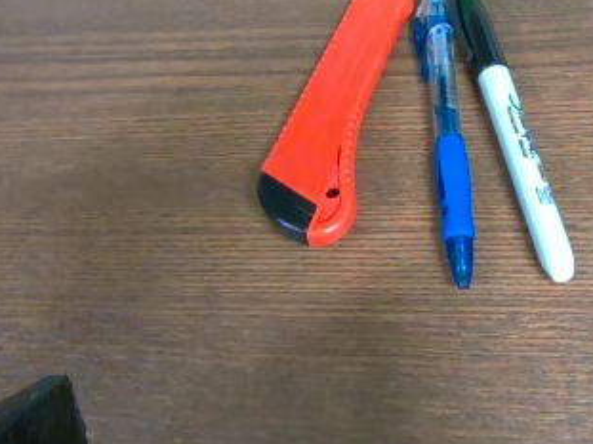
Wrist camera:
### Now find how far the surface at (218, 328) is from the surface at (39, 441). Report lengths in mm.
roughly 127 mm

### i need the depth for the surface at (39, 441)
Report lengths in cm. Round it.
Roughly 9 cm.

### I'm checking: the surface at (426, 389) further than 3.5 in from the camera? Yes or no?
yes

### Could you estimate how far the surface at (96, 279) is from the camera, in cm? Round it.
24 cm, roughly.

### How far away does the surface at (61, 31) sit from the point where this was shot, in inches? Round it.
It's roughly 12 in from the lens.

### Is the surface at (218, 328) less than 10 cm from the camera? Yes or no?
no

